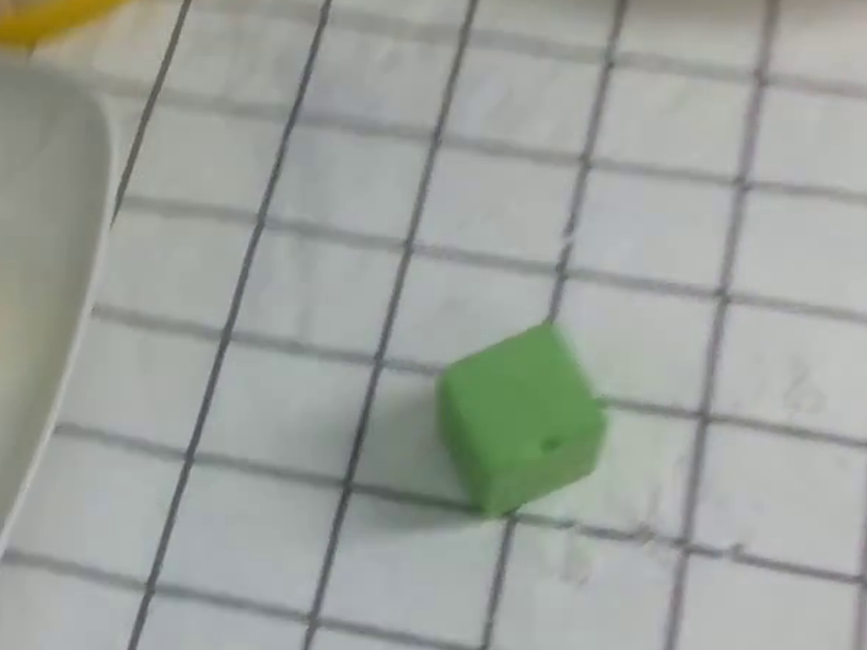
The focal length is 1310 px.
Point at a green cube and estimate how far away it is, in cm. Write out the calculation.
Position in the image: (517, 417)
Edge pixels: (486, 346), (554, 491)
Apparent span = √((554 - 486)² + (491 - 346)²) = 160 px
Physical span ≈ 4.3 cm
Distance from the camera = focal length · physical span / apparent span = 1310 · 4.3 / 160 = 35.2 cm
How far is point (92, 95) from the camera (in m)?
0.393
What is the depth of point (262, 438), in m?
0.376
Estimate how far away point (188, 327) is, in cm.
39.2
